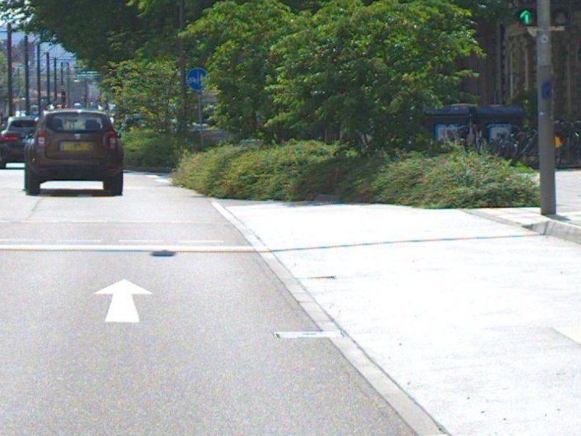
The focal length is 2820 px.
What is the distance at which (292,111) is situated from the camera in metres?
52.8

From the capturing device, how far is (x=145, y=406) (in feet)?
49.3

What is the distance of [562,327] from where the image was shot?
1952cm

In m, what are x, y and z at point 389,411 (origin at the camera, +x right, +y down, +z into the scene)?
(0.52, 1.01, 14.89)

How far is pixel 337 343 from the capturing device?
19.2 metres

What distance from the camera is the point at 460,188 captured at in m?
40.2

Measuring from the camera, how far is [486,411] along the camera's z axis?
1473 centimetres

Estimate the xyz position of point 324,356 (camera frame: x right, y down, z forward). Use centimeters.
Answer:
(22, 89, 1828)

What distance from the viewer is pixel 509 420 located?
46.6 feet

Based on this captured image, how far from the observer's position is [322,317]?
71.3 feet

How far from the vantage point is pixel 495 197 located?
39.1m
